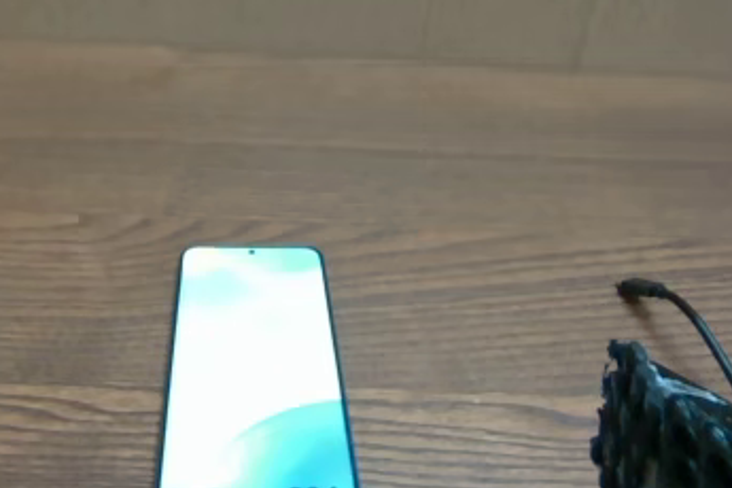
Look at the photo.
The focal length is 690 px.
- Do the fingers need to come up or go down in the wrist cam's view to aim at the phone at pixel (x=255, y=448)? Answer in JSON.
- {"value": "down"}
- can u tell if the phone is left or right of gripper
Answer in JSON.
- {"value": "left"}
